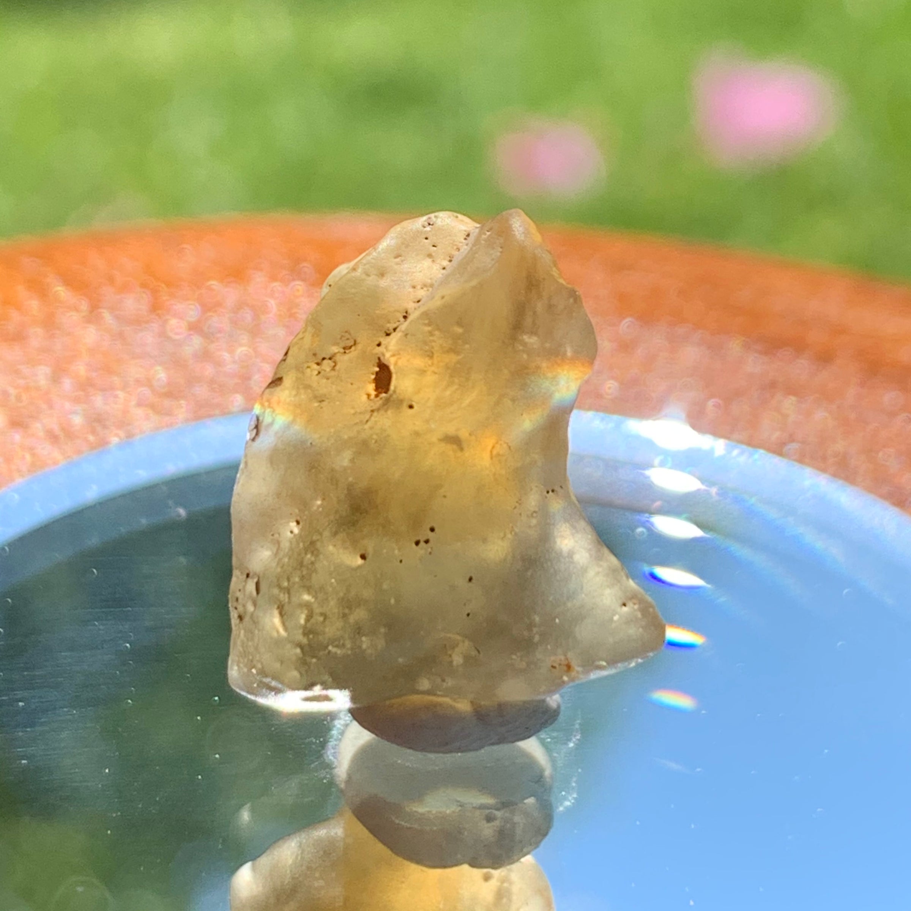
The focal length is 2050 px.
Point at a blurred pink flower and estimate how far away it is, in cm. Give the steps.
Location: (761, 110)
Endpoints: (695, 107), (836, 110)
Size in the image = √((836 − 695)² + (110 − 107)²) = 141 px
Actual size ≈ 5.5 cm
Distance = focal length × actual size ÷ size in the image = 2050 × 5.5 ÷ 141 = 80.0 cm
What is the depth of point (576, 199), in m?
0.778
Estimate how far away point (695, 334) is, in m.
0.496
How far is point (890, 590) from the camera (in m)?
0.396
